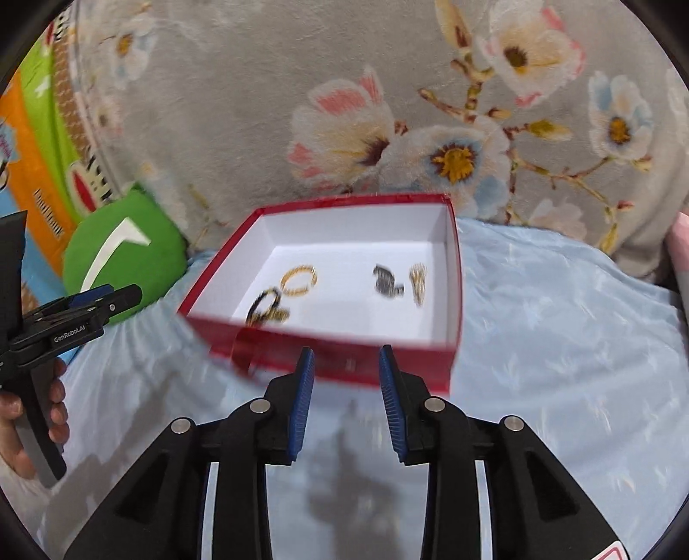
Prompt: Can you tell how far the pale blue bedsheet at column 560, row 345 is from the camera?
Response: ~0.253 meters

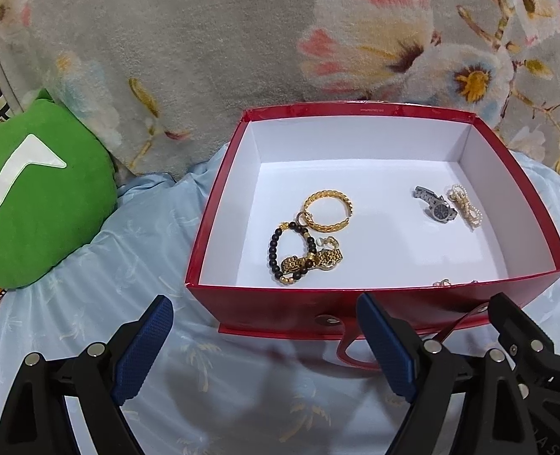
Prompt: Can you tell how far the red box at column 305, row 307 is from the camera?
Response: ~0.160 meters

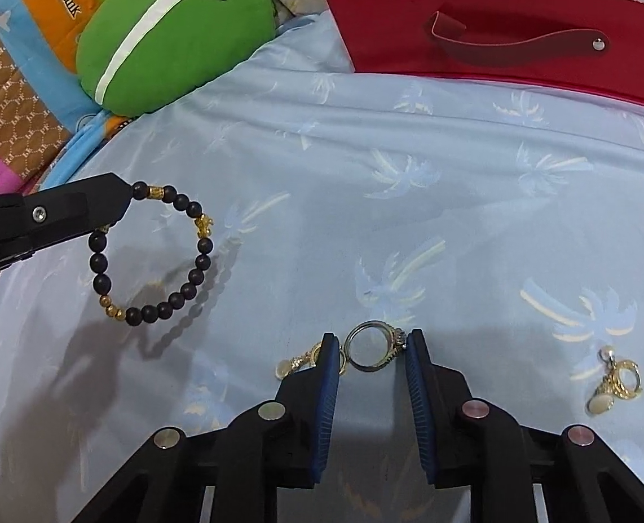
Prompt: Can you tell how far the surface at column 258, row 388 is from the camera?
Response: ~0.135 meters

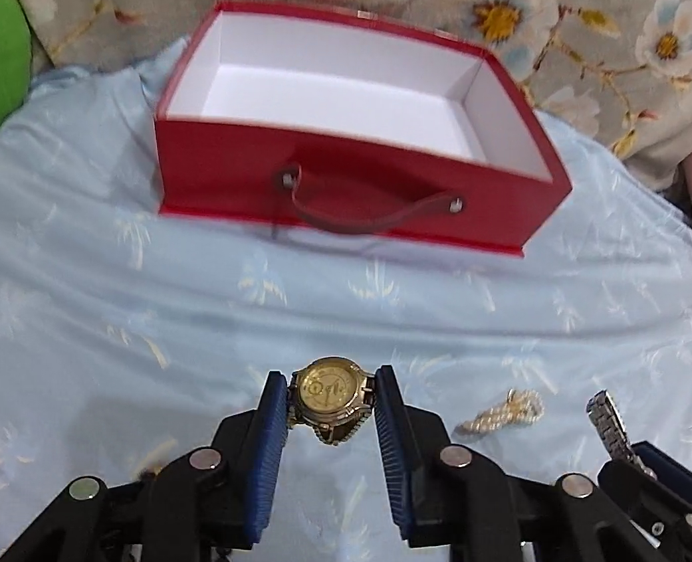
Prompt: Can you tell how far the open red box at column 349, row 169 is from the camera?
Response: ~0.275 meters

